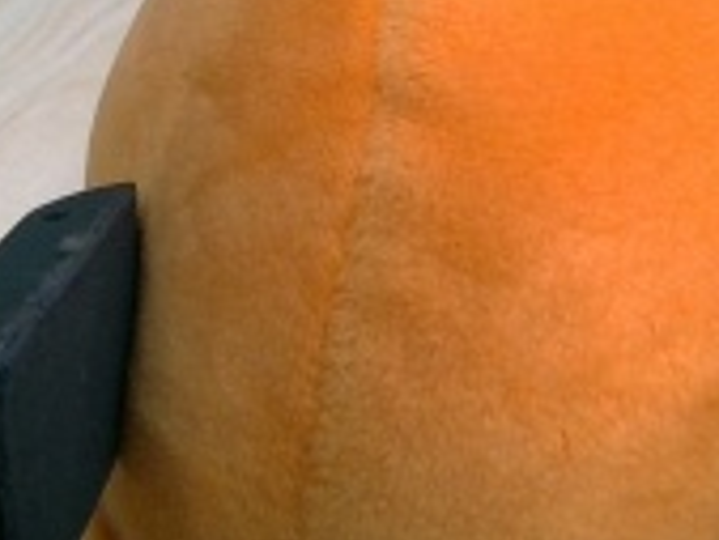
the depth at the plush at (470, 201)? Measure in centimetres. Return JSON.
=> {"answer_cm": 7.2}
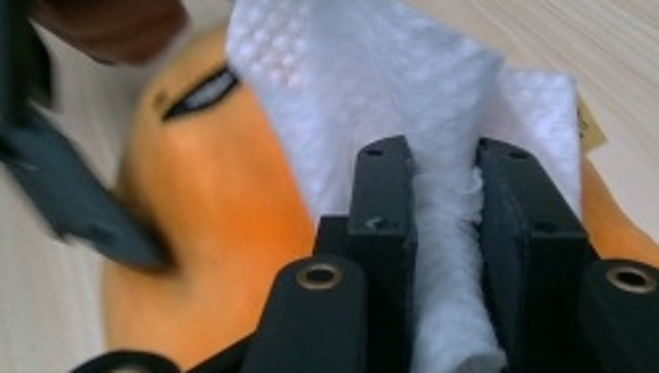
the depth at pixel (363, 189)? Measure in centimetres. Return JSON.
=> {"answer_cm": 8.5}
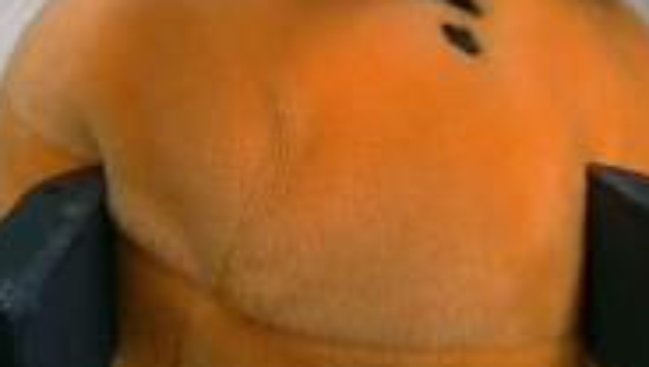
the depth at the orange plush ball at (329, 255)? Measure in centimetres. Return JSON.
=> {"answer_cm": 8.0}
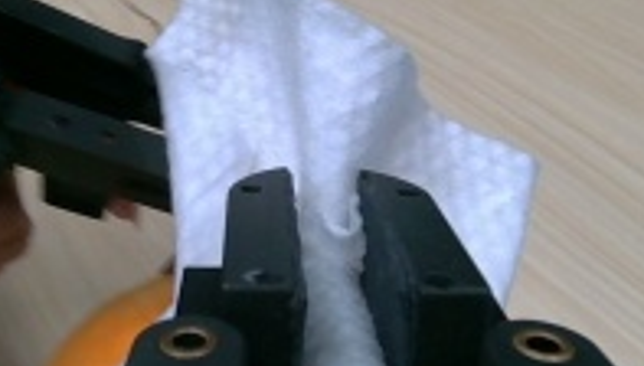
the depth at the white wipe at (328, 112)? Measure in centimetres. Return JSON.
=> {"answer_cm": 11.2}
